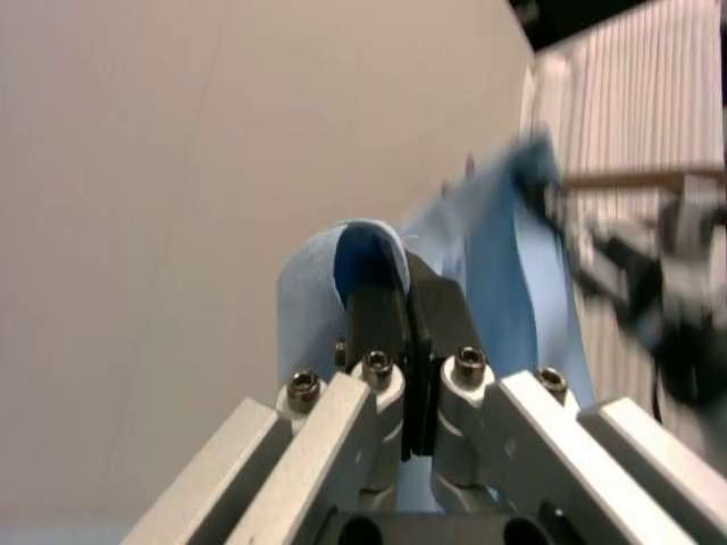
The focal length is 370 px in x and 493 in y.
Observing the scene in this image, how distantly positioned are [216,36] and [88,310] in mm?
414

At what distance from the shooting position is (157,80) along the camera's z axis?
597mm

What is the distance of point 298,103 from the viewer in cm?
77.8

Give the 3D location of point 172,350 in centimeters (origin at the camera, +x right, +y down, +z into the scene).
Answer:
(-28.8, 8.7, 56.0)

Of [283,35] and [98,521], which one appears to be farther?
[283,35]

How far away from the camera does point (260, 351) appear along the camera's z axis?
667 mm

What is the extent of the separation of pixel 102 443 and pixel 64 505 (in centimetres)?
6.4

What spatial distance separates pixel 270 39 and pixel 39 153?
42.8 centimetres

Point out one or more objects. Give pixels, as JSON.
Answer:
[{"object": "shirt", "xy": [364, 256]}]

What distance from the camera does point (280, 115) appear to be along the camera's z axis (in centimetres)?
74.9

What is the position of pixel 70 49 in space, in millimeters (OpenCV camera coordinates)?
(-410, -240, 518)

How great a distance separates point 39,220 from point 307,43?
1.809 feet

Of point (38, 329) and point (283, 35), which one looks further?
point (283, 35)

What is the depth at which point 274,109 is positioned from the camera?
2.432ft

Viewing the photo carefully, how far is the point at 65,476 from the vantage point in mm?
468

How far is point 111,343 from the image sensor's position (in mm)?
508

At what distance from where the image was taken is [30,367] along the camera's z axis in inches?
17.78
